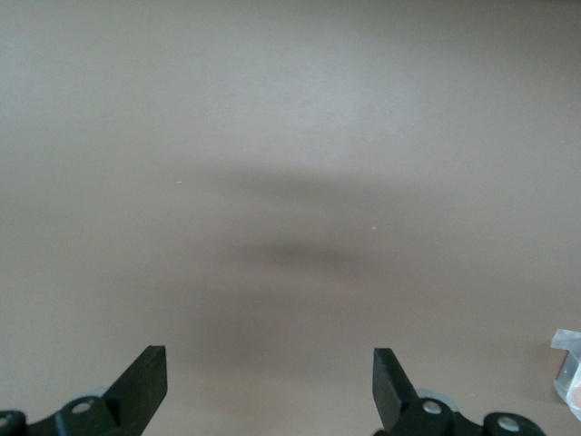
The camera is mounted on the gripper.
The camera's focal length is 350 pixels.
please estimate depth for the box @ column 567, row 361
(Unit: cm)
It's roughly 50.4 centimetres from the lens.
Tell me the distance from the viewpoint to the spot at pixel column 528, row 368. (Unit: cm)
I'd say 51.3 centimetres.
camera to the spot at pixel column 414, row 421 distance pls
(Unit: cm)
That's 9.8 centimetres.
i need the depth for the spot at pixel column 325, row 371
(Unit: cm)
Depth: 53.7 centimetres.
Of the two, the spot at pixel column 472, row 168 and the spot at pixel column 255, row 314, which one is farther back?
The spot at pixel column 255, row 314 is farther.
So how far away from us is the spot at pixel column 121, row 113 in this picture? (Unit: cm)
It's about 46.8 centimetres away.
